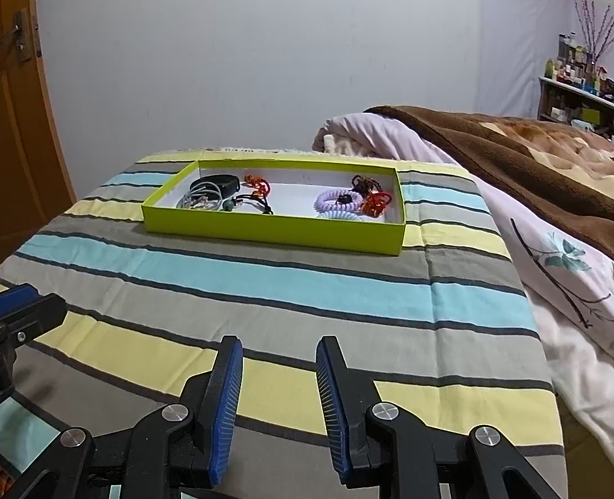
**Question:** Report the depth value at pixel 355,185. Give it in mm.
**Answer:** 418 mm.

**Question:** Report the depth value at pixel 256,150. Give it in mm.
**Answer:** 573 mm.

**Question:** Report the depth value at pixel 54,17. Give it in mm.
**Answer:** 832 mm.

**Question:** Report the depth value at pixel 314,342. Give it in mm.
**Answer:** 237 mm.

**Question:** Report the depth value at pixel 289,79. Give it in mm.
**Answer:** 1324 mm.

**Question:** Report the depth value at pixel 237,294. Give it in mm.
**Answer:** 278 mm.

